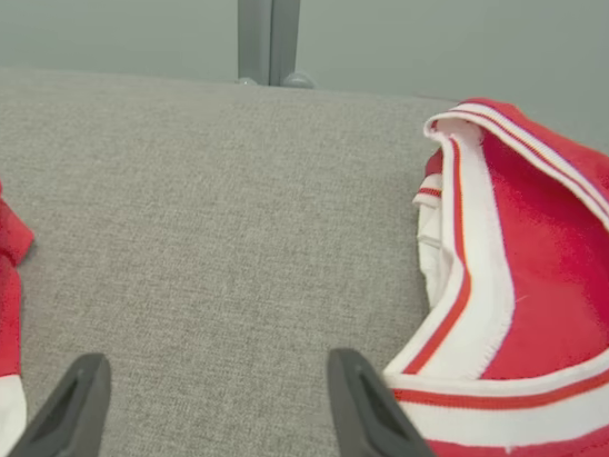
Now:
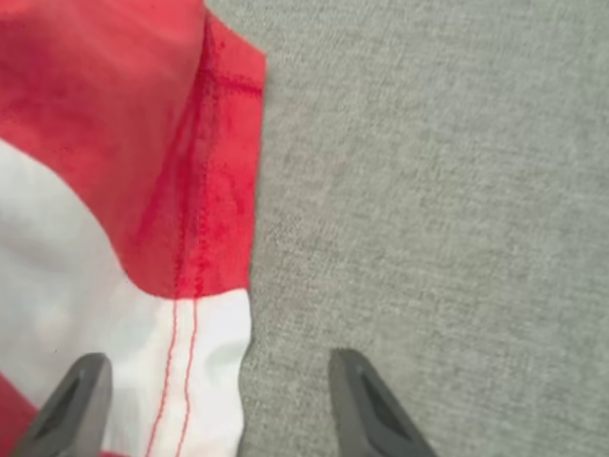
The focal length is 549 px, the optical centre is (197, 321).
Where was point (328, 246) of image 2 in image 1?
[77, 348]
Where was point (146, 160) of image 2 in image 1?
out of view
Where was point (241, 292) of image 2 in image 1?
[15, 377]
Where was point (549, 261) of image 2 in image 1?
[204, 350]
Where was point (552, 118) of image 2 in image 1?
[216, 270]
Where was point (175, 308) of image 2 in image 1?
out of view
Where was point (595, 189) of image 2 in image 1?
[234, 309]
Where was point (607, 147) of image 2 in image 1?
[243, 286]
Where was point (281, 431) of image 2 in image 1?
out of view
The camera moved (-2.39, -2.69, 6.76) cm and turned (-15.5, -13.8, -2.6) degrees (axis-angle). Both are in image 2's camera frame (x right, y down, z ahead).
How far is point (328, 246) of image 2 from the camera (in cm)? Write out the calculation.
Same point in image 1: (77, 348)
Lens distortion: small
With the camera's turn undone = (77, 348) rotated by (15.5, 13.8, 2.6) degrees = (213, 195)
Disparity in x = 213 − 328 = -115 px
Pixels from centre = 213 − 197 = 16 px
Depth = (focal length × move right − pixels from centre × move ahead) / disparity = (549 × (-2.39) − 16 × 6.76) / (-115) = (-1312.11 − 108.16) / (-115) = -1420.27 / (-115) = 12.4 cm
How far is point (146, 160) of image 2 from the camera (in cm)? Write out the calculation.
Same point in image 1: out of view, so can't triangulate
Depth ≈ 11.1 cm
